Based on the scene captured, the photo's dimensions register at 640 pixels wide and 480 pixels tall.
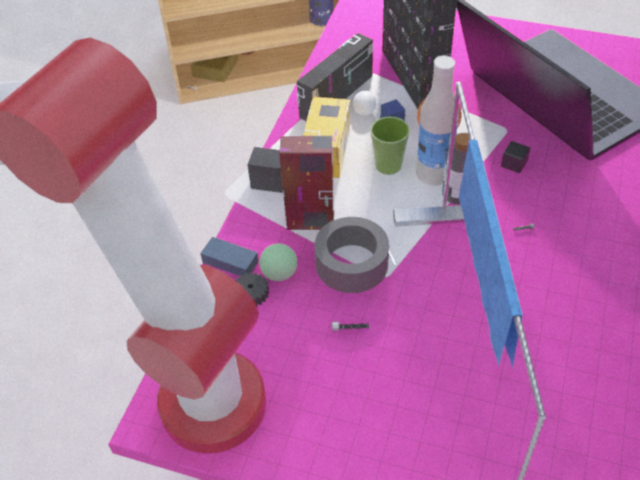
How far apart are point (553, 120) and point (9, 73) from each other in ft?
6.10

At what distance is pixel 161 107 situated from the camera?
2.49 m

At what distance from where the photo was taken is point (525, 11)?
2745mm

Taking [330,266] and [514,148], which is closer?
[330,266]

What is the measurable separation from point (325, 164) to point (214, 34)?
4.502 ft

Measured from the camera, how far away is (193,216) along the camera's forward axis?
2200 mm

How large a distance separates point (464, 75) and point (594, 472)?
0.80m

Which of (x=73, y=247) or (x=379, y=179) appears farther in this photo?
(x=73, y=247)

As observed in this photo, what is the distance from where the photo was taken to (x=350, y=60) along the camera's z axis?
4.882 feet

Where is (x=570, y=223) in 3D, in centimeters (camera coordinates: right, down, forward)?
(40.0, -2.6, 132.6)

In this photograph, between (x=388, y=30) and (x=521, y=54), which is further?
(x=388, y=30)

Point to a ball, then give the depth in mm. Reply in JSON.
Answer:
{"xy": [364, 103], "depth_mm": 1479}

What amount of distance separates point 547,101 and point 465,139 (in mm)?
204

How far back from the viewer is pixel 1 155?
2.602 ft

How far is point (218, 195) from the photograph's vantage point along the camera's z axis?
224.7cm

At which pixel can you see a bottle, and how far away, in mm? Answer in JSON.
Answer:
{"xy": [436, 124], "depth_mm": 1288}

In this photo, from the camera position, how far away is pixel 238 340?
0.99m

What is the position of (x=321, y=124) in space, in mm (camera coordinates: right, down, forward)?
(3, -193, 1392)

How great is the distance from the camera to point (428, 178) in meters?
1.38
